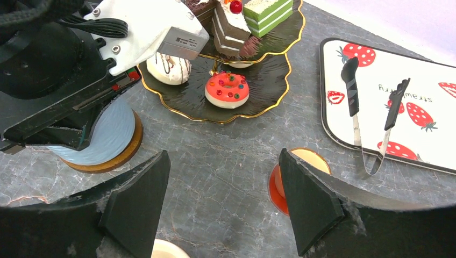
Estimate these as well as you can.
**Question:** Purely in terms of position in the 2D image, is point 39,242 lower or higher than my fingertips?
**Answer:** lower

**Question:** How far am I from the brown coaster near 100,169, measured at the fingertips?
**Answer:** 21.0 cm

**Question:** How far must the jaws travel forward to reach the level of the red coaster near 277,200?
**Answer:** 4.0 cm

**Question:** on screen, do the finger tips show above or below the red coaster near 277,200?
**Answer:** above

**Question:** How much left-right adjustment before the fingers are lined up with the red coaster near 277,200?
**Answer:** right 6.9 cm

